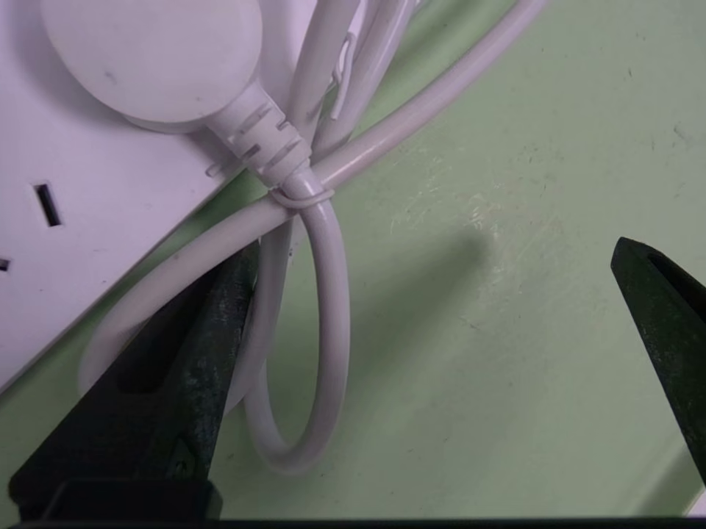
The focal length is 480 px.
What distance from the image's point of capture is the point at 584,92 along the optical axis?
5.99 inches

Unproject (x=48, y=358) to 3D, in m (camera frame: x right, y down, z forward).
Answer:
(-0.070, 0.022, 0.116)

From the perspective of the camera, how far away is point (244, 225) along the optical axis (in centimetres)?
9.4

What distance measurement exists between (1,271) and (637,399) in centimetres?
20.5

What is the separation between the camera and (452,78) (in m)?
0.106

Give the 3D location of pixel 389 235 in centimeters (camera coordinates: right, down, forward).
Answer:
(1.1, -0.8, 13.7)

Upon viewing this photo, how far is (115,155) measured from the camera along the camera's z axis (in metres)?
0.113

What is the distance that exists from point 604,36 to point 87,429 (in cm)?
17.8

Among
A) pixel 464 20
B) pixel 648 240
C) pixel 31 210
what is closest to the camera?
pixel 31 210

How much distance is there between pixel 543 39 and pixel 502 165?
0.043 meters

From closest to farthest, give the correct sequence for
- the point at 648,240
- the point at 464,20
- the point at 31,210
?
the point at 31,210 → the point at 464,20 → the point at 648,240

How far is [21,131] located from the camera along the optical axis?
0.107 meters

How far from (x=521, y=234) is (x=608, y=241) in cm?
3.8

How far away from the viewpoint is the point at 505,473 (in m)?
0.160

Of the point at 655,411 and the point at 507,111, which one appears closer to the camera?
the point at 507,111

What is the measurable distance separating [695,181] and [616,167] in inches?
1.64

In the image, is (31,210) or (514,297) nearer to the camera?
(31,210)

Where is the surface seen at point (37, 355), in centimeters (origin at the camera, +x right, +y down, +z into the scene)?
(-7.1, 2.1, 11.4)

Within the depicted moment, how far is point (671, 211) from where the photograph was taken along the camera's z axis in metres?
0.169

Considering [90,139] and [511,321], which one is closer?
[90,139]

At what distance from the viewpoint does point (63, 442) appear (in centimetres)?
6.9

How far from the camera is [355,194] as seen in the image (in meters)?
0.133
